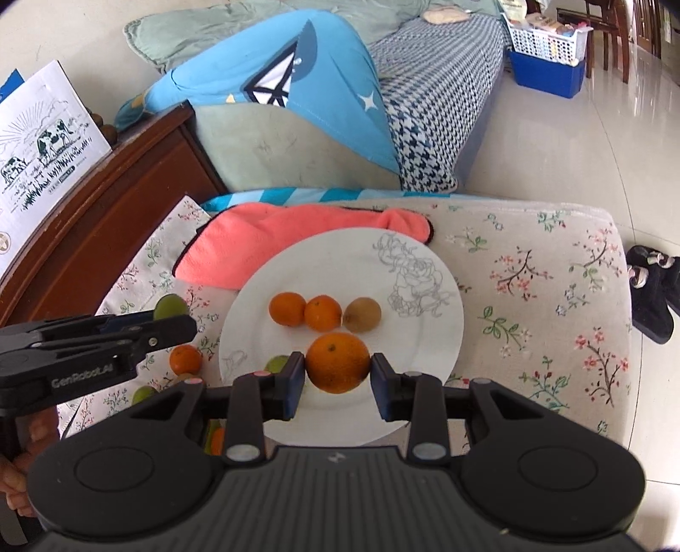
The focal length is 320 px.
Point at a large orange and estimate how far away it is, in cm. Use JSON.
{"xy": [338, 362], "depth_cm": 13.5}
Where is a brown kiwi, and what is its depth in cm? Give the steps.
Location: (362, 314)
Opposite edges: (343, 315), (381, 315)
Size in the image = 381 − 343 = 38 px
True size ≈ 2.8 cm
Distance = focal length × true size / size in the image = 320 × 2.8 / 38 = 23.6 cm
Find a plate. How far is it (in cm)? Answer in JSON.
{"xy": [349, 259], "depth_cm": 29.7}
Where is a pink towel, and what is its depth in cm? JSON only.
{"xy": [272, 238], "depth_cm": 33.7}
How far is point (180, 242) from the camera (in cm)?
43.6
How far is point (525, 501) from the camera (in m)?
0.038
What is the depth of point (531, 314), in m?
0.214
